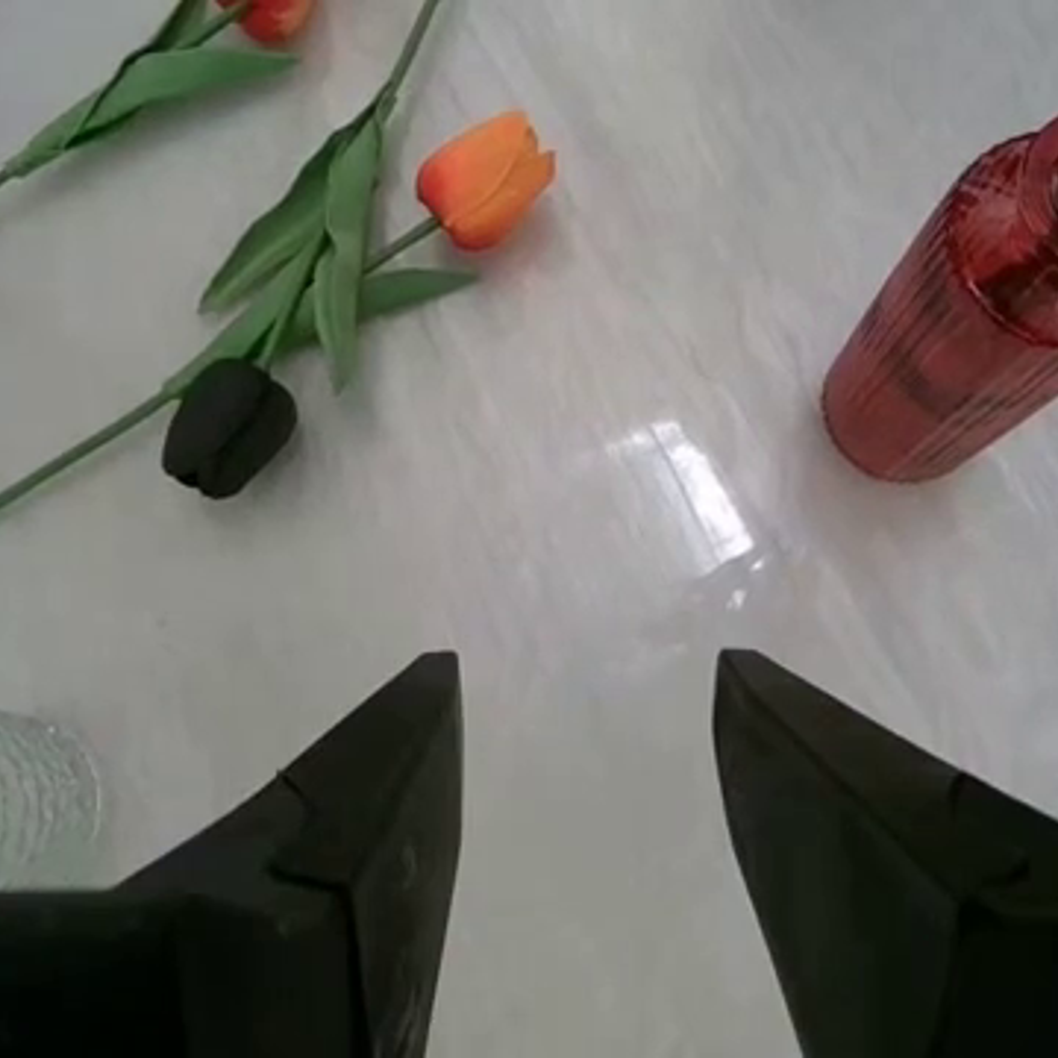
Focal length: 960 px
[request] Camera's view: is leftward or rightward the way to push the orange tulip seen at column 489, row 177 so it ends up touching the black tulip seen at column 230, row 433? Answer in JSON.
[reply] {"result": "leftward"}
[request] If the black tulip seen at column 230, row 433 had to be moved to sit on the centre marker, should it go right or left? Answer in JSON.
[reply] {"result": "right"}
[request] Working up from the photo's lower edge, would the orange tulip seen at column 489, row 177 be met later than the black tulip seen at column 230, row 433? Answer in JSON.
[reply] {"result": "yes"}
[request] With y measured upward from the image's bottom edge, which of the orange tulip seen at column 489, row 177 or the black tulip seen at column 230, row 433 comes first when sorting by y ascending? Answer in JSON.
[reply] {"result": "the black tulip"}
